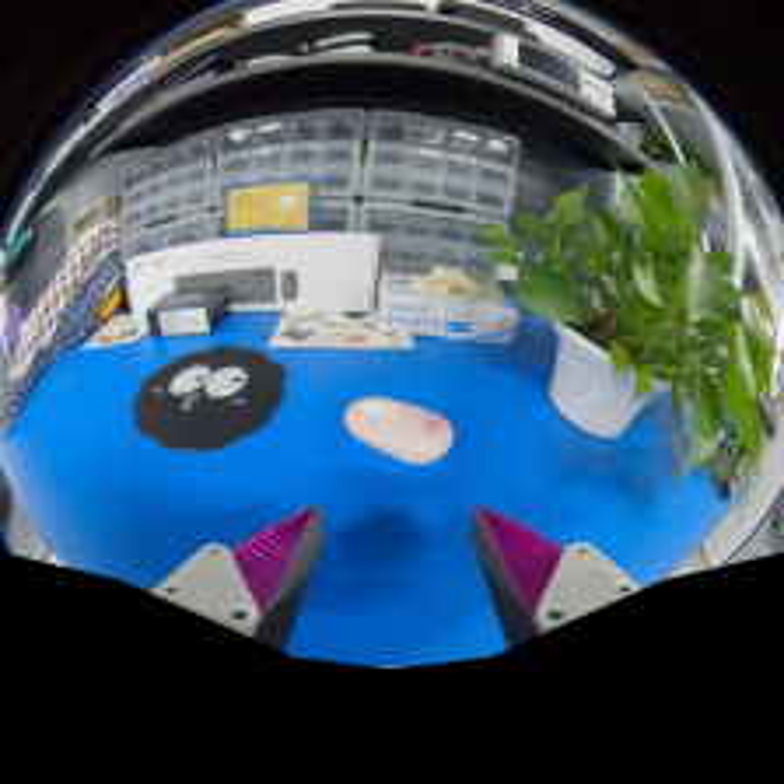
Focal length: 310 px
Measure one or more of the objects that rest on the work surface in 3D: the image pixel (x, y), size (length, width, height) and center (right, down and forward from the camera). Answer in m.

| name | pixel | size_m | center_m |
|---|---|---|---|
| pink computer mouse | [414, 435] | [0.096, 0.046, 0.029] | [0.005, 0.037, 0.277] |

